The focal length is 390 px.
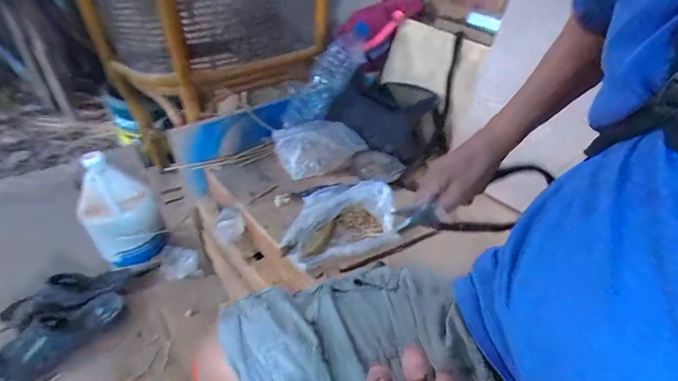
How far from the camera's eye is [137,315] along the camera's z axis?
0.816m

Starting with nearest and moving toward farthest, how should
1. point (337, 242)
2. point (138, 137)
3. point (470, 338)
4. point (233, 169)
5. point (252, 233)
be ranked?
1. point (470, 338)
2. point (337, 242)
3. point (252, 233)
4. point (233, 169)
5. point (138, 137)

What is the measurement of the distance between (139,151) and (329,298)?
1215 millimetres

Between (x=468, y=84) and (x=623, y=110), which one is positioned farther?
(x=468, y=84)

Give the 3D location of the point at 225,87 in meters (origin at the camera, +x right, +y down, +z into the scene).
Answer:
(-0.260, -0.234, 0.885)

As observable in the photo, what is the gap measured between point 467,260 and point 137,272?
29.63 inches

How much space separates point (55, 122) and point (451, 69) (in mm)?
1882

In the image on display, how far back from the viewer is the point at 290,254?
0.560 m

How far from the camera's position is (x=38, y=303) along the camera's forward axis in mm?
812

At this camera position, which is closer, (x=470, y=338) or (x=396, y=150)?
(x=470, y=338)

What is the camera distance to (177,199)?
3.880 feet

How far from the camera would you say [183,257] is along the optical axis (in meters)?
0.923

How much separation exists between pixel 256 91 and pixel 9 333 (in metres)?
0.735

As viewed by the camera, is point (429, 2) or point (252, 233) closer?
point (252, 233)

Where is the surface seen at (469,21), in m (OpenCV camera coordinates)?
(0.255, -0.330, 0.758)

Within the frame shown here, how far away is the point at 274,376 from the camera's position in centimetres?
34.0

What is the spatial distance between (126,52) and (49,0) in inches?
29.90

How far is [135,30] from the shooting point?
1.068 metres

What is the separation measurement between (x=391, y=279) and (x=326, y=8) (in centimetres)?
91.0

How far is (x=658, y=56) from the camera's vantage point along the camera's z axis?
188 mm

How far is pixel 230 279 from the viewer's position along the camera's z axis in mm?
713

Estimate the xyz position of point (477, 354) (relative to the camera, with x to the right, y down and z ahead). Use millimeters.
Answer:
(106, 126, 297)

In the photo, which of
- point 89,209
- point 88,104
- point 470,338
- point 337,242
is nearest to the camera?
point 470,338
